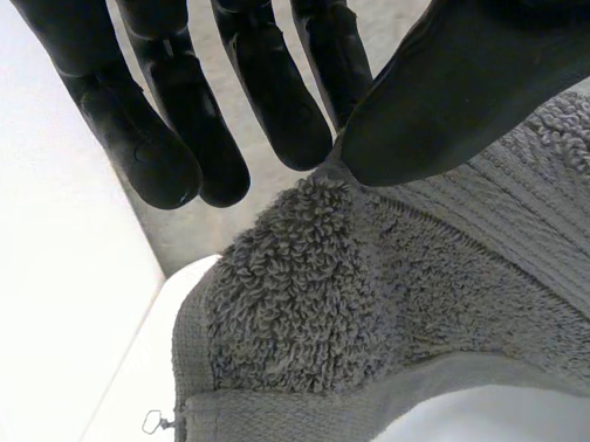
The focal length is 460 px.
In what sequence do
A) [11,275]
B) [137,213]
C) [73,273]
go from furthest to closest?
1. [137,213]
2. [73,273]
3. [11,275]

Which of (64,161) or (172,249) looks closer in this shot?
(64,161)

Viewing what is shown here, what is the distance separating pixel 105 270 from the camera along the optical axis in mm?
482

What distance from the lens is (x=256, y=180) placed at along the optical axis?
2.031 feet

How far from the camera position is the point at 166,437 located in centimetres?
32.1

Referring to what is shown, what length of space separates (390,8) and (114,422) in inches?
20.98

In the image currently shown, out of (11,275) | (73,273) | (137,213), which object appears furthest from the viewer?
(137,213)

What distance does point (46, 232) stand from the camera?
15.67 inches

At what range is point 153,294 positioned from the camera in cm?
57.5

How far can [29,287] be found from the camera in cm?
35.1

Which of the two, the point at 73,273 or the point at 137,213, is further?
the point at 137,213

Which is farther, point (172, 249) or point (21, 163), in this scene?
point (172, 249)

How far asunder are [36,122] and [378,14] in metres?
0.407

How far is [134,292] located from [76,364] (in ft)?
0.509

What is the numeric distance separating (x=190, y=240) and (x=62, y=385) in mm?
307

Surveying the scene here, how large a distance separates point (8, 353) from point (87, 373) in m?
0.090

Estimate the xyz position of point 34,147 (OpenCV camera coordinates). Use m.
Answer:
(-0.242, -0.068, 0.424)

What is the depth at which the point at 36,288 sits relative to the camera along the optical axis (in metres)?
0.360

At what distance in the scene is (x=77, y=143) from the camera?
519 millimetres

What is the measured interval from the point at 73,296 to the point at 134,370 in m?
0.087

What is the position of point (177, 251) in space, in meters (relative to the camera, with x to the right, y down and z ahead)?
(-0.164, 0.043, 0.644)

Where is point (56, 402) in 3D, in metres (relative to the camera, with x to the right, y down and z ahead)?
(-0.173, 0.133, 0.337)

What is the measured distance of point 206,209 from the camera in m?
0.629
